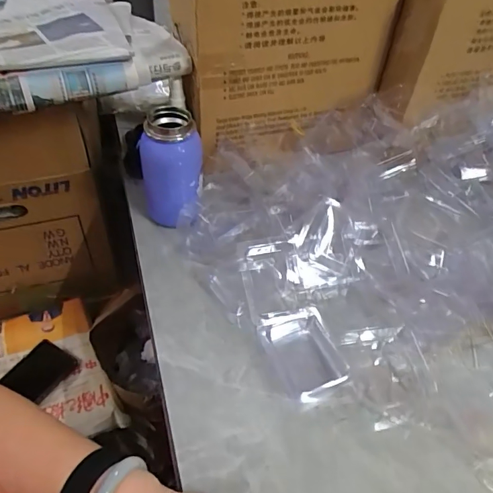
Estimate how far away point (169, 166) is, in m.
0.486
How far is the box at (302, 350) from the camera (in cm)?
43.6
